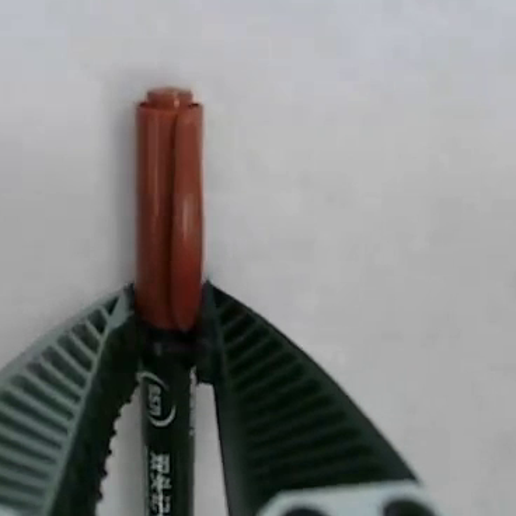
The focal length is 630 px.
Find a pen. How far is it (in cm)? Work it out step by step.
Location: (168, 115)
Edge pixels: (136, 308), (198, 309)
Size in pixels = √((198 - 136)² + (309 - 308)²) = 62 px
True size ≈ 1.2 cm
Distance from the camera = focal length × true size / size in pixels = 630 × 1.2 / 62 = 12.2 cm
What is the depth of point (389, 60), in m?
0.120
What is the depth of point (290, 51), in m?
0.120
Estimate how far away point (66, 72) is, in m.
0.123
